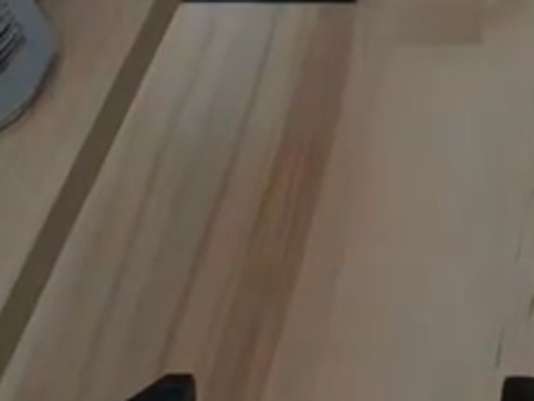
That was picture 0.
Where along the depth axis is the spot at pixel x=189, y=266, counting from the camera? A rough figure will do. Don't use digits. three hundred sixty-seven millimetres
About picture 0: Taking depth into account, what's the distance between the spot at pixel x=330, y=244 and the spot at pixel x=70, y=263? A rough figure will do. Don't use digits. one hundred thirty-two millimetres
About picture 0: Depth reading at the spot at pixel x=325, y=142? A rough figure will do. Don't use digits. three hundred ninety-two millimetres
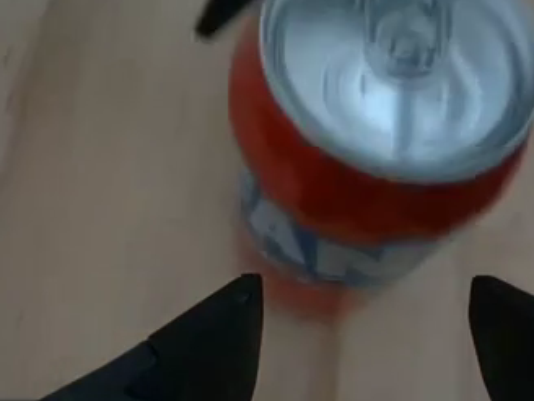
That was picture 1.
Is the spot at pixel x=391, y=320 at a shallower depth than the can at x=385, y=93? no
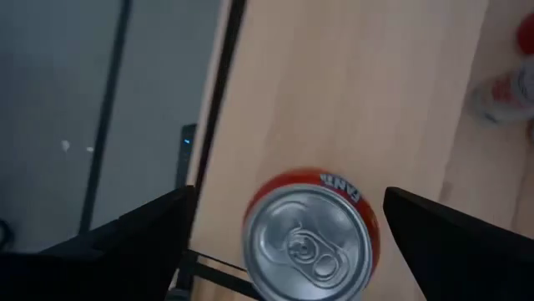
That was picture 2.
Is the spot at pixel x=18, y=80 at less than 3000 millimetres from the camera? yes
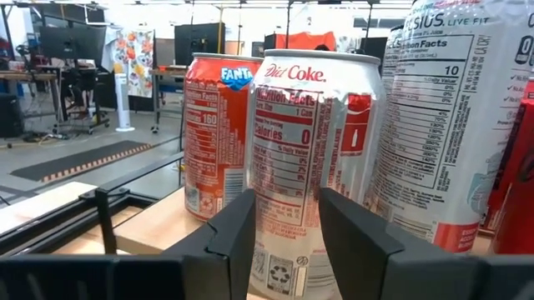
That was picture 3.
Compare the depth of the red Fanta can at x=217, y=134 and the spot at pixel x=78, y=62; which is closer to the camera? the red Fanta can at x=217, y=134
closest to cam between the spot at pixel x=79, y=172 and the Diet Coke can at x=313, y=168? the Diet Coke can at x=313, y=168
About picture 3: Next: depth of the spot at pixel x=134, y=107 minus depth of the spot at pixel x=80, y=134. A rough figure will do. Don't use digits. one thousand four hundred seven millimetres
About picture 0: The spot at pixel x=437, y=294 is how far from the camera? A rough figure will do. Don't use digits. three hundred twenty-six millimetres
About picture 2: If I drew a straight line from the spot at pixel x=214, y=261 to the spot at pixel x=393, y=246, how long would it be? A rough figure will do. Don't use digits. one hundred fifty-two millimetres
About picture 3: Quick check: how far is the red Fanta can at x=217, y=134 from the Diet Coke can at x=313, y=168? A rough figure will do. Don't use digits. eighty-five millimetres
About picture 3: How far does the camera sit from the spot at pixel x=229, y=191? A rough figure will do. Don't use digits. one hundred ninety-one millimetres
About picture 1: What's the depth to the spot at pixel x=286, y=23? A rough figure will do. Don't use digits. one hundred seven millimetres
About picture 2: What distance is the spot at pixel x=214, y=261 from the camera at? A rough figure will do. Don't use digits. two hundred forty-three millimetres
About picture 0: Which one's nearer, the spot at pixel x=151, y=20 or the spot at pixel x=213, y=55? the spot at pixel x=151, y=20
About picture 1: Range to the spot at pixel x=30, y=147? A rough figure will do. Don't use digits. two hundred twenty millimetres
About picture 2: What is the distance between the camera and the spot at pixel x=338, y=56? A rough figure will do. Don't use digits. two hundred twenty-six millimetres
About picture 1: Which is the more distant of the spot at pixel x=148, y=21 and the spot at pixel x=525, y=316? the spot at pixel x=148, y=21
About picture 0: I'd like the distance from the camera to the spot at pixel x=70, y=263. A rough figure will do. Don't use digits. three hundred eighty-seven millimetres
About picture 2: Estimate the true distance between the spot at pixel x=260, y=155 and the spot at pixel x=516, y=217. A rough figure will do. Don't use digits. three hundred nineteen millimetres
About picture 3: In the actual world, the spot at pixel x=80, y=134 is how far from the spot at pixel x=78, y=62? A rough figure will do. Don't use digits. nine hundred eighty-nine millimetres
